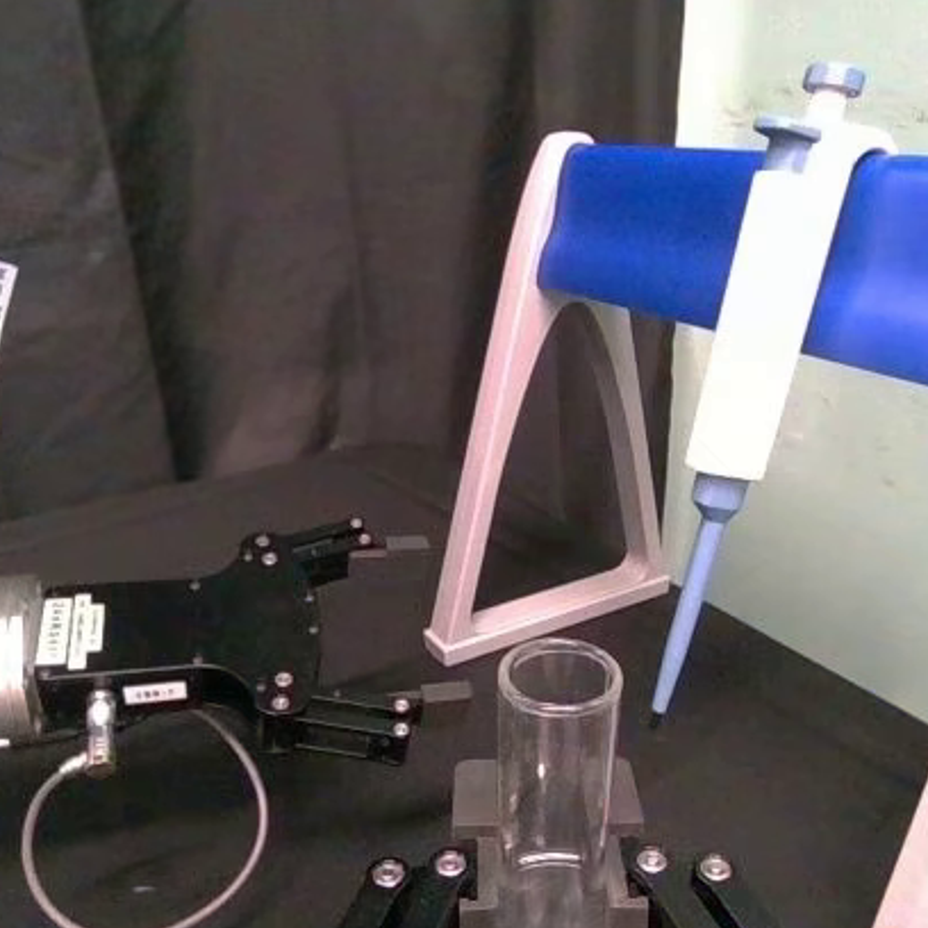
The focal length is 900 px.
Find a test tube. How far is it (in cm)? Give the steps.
Location: (558, 683)
Endpoints: (502, 803), (609, 804)
Apparent size = √((609 - 502)² + (804 - 803)²) = 107 px
True size ≈ 1.7 cm
Distance from the camera = focal length · true size / apparent size = 900 · 1.7 / 107 = 14.3 cm
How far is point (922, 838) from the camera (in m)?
0.28
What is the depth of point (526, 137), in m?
0.77
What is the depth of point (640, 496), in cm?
53.7
